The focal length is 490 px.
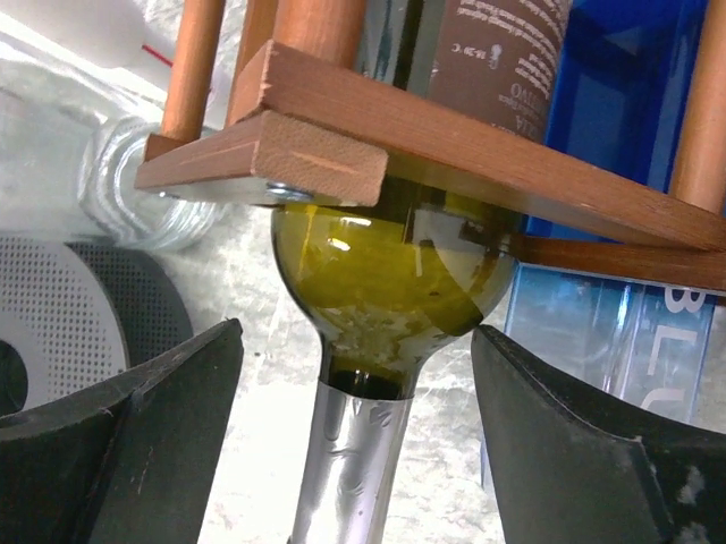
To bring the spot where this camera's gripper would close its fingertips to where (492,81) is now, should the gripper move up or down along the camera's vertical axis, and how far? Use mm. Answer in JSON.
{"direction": "up", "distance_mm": 62}

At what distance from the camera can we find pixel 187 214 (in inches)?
13.25

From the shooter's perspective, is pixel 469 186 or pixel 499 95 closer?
pixel 469 186

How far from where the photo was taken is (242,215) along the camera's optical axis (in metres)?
0.330

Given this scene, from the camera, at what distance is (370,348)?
13.0 centimetres

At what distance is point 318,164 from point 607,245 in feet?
0.314

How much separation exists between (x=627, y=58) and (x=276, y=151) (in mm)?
233

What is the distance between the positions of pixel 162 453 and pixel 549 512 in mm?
71

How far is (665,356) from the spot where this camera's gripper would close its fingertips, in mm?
118

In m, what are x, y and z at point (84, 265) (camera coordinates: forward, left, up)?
(0.282, 0.159, 0.004)

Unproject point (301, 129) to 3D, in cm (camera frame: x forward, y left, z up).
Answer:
(6.7, 0.8, 1.9)

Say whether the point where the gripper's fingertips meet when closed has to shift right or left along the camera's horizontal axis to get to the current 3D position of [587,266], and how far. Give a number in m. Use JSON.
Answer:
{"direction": "right", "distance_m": 0.066}

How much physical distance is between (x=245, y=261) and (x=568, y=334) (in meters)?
0.213

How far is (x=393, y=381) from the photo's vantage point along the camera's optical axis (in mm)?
137

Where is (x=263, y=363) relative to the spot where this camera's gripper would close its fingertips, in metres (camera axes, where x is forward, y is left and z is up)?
(0.174, 0.062, -0.042)

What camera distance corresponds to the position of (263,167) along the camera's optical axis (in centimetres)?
6.5

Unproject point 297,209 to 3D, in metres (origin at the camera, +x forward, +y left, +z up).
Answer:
(0.122, 0.016, 0.016)

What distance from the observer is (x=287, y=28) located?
2.76 inches

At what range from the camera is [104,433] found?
0.245ft

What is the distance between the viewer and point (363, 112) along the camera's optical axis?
2.74 inches

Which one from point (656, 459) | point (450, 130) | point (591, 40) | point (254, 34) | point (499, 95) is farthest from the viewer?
point (591, 40)

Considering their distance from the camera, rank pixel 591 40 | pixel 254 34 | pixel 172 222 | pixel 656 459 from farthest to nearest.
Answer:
pixel 172 222 → pixel 591 40 → pixel 254 34 → pixel 656 459

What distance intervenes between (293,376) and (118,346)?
0.341 ft

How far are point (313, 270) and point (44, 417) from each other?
0.064 metres

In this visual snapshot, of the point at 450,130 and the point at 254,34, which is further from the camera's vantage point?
the point at 254,34

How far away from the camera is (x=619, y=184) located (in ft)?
0.308
